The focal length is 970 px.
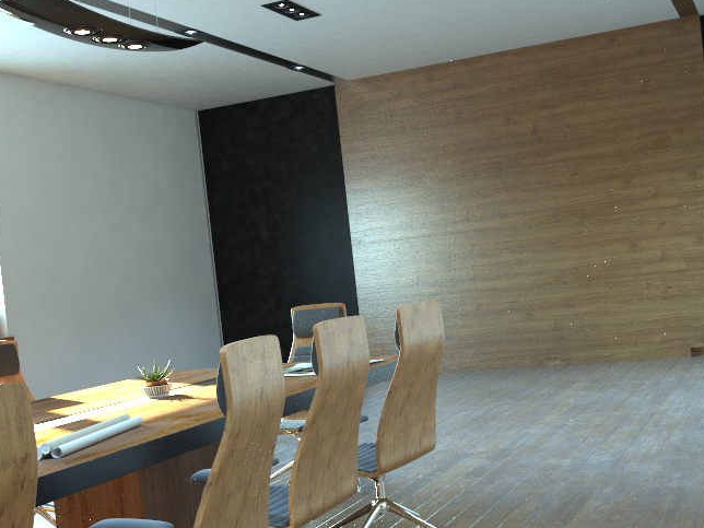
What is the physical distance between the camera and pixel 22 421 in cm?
218

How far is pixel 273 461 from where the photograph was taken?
11.3 ft

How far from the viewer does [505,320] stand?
37.3ft

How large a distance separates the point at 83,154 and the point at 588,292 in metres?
5.91

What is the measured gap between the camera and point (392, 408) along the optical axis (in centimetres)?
429

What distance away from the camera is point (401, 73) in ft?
38.8

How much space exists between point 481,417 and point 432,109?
4.83 m

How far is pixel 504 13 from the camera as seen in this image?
9.58 meters

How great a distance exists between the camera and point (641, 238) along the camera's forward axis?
10.7 meters

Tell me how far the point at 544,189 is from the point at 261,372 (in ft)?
28.5

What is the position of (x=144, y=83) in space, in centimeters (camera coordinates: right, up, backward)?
(-234, 205, -1124)

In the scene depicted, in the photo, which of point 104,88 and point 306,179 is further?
point 306,179

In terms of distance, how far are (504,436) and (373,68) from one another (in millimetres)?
5875

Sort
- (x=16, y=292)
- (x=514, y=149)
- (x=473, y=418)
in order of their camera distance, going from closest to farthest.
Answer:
1. (x=473, y=418)
2. (x=16, y=292)
3. (x=514, y=149)

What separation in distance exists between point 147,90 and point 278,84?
155cm

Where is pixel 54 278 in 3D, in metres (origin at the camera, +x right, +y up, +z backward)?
(-3.13, -0.15, -10.48)

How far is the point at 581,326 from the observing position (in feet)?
36.0

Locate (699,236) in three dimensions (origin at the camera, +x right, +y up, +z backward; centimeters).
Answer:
(380, 30, -1038)

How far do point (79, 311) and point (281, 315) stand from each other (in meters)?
2.86

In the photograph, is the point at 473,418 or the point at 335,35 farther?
the point at 335,35

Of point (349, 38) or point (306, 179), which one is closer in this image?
point (349, 38)

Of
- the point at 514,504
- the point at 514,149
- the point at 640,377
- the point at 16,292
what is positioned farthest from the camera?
the point at 514,149

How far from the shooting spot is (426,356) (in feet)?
14.6
